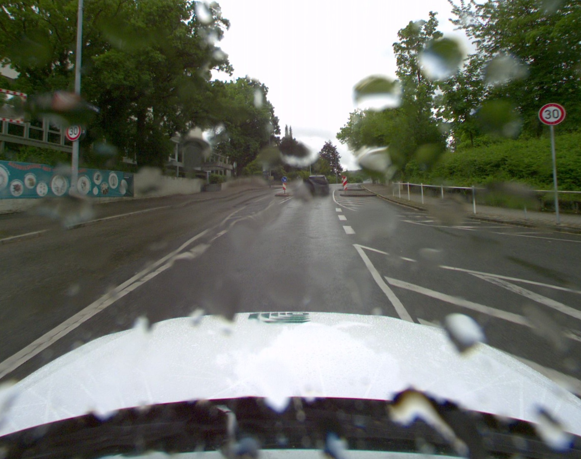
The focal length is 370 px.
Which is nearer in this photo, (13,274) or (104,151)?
(13,274)

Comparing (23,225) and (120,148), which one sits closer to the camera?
(23,225)

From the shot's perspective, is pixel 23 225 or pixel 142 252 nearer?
pixel 142 252

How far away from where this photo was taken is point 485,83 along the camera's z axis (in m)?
19.8

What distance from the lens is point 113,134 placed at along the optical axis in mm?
22131

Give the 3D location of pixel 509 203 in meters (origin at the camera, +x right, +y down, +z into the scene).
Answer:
(8.35, -1.08, 14.65)

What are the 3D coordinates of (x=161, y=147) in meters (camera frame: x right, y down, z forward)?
(-8.88, -5.53, 24.32)

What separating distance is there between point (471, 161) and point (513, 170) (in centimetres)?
222

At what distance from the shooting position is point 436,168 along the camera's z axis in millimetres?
21687

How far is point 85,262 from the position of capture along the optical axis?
6644 millimetres

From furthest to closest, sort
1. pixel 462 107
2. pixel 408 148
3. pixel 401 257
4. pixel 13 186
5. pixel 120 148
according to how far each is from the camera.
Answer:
pixel 408 148 → pixel 120 148 → pixel 462 107 → pixel 13 186 → pixel 401 257

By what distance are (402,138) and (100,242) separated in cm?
2414

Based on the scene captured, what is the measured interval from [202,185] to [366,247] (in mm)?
33158

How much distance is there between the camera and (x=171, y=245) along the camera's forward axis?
835 centimetres

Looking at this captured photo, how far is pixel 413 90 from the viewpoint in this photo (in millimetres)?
29552

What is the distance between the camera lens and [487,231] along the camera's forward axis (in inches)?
401

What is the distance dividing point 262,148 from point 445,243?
44.3 m

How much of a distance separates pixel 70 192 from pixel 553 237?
60.4 ft

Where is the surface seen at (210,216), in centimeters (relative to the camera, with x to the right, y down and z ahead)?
(-310, -52, 1406)

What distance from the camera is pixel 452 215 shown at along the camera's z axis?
14.0m

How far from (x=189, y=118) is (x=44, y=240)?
68.8 ft

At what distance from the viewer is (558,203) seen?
13.0 metres

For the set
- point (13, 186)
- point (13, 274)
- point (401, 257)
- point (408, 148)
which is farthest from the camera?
point (408, 148)
